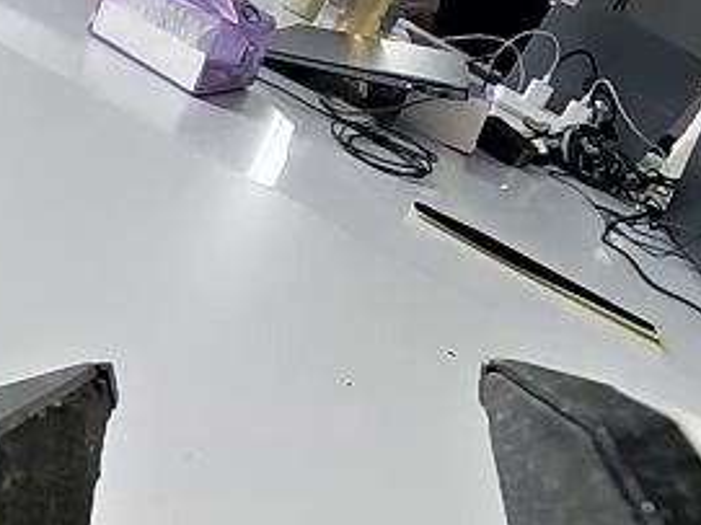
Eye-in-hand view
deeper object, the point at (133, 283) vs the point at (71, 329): The point at (133, 283)
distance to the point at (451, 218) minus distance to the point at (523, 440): 55.5 centimetres
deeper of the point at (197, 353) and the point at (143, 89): The point at (143, 89)
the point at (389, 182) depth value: 65.7 centimetres
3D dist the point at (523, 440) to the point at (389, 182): 57.8 centimetres
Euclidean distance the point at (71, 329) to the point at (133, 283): 5.0 centimetres
